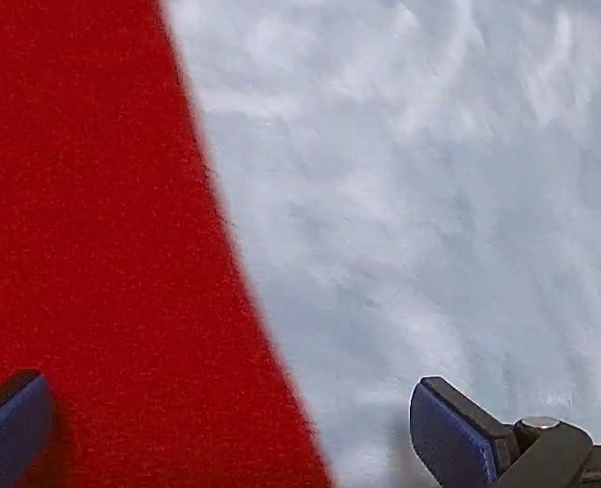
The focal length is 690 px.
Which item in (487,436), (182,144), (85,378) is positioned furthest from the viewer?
(182,144)

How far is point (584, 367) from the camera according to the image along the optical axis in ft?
0.656

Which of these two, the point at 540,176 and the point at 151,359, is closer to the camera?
the point at 151,359

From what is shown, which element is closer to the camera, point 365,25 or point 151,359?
point 151,359

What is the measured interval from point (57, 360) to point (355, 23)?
0.166 metres

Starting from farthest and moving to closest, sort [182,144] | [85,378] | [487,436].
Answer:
[182,144]
[85,378]
[487,436]

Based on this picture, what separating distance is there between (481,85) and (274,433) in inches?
5.77

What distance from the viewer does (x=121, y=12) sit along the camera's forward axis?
10.04 inches

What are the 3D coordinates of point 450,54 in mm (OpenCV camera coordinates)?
(58, -72, 255)

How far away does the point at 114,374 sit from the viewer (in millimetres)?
191

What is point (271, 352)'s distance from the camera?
199mm

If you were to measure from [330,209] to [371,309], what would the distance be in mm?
36

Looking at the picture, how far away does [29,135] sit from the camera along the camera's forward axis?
0.225 meters

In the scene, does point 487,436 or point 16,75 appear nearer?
point 487,436

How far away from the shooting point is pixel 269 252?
8.47 inches

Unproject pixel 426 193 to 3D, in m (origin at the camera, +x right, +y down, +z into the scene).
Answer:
(0.041, -0.016, 0.226)

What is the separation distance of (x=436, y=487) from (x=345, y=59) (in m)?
0.154

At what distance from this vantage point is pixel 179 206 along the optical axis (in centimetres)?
21.9

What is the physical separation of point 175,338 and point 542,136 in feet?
0.477

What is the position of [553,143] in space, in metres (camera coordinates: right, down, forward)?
(0.092, -0.035, 0.238)

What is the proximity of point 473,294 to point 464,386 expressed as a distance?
1.16 inches

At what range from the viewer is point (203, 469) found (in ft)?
0.591

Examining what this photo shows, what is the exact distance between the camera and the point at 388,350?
0.661 ft
